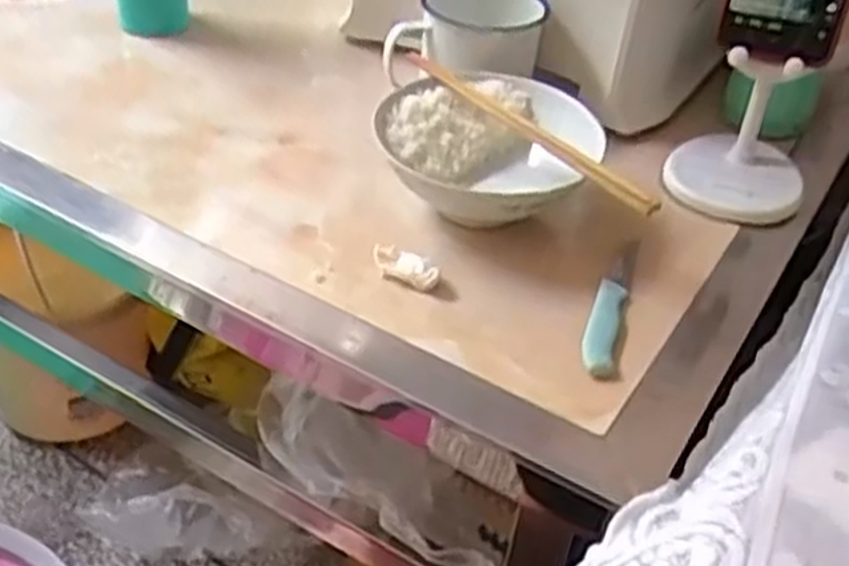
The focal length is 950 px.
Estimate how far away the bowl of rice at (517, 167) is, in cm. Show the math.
Opposite edges: (380, 149), (606, 137)
True size across the line of sight ≈ 15.5 cm
Size in the image = √((606 - 380)² + (149 - 137)²) = 226 px
Distance from the camera = focal length · true size / size in the image = 950 · 15.5 / 226 = 65.2 cm
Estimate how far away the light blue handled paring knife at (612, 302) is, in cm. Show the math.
Opposite edges: (628, 243), (604, 381)
True size across the line of sight ≈ 8.8 cm
Size in the image = √((628 - 604)² + (381 - 243)²) = 140 px
Distance from the camera = focal length · true size / size in the image = 950 · 8.8 / 140 = 59.7 cm
